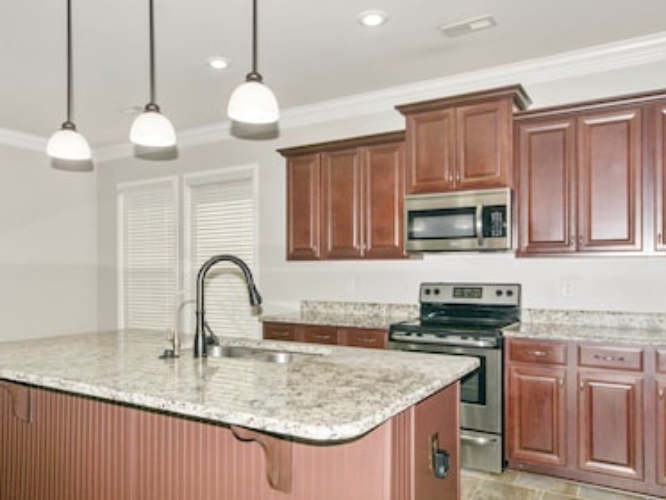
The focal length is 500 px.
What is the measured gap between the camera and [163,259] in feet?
19.4

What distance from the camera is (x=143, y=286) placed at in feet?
19.9

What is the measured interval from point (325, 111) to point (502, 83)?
5.28ft

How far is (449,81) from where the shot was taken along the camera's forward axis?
4108 millimetres

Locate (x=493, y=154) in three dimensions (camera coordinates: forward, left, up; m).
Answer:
(3.54, -1.13, 0.66)

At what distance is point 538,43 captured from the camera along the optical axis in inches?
137

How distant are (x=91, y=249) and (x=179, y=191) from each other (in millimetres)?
1534

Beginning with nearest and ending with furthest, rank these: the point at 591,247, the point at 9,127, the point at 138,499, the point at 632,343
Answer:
the point at 138,499
the point at 632,343
the point at 591,247
the point at 9,127

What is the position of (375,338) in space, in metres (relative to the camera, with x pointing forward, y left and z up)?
(3.69, -0.32, -0.66)

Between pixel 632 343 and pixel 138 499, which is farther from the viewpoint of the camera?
pixel 632 343

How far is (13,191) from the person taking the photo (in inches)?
220

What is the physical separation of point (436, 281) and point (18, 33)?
3418 millimetres

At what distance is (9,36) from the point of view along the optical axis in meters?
3.42

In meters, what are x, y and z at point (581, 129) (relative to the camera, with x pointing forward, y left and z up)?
(3.32, -1.64, 0.78)

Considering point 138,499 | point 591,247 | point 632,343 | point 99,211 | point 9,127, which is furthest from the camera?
point 99,211

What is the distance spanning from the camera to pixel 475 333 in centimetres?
324

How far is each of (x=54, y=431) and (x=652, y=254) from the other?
11.2 ft

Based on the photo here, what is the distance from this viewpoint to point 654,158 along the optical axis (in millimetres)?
3104

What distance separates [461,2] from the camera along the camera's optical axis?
9.75ft

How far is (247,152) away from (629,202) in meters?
3.54

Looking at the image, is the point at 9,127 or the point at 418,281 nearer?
the point at 418,281

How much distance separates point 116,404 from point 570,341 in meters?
2.50
